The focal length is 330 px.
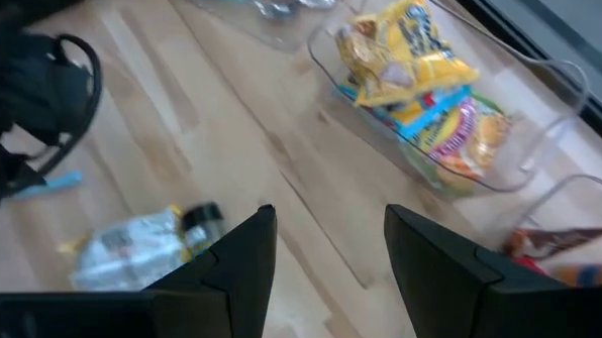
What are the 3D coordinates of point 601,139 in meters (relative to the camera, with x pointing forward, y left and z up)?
(0.406, -0.382, 0.037)

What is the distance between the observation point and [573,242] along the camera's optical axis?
0.936ft

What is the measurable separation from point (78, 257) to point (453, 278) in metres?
0.39

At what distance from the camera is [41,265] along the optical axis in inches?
14.93

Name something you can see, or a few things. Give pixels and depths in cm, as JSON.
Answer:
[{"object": "crinkled foil packet", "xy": [131, 248], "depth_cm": 34.0}]

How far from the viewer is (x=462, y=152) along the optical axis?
1.178 ft

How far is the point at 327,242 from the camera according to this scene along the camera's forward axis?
14.90 inches

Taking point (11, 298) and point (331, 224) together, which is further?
point (331, 224)

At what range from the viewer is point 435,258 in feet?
0.26

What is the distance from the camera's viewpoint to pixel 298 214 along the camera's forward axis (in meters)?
0.39

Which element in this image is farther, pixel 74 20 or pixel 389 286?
pixel 74 20

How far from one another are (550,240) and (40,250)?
1.736 feet

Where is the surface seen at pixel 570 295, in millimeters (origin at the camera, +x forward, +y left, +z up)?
(45, -38, -18)

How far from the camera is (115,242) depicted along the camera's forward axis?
34.2 cm

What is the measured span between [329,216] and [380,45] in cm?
19.9

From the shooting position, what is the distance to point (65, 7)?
49.1 centimetres

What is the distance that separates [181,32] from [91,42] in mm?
131

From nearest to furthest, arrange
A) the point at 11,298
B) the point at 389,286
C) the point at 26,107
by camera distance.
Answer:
the point at 11,298 → the point at 26,107 → the point at 389,286
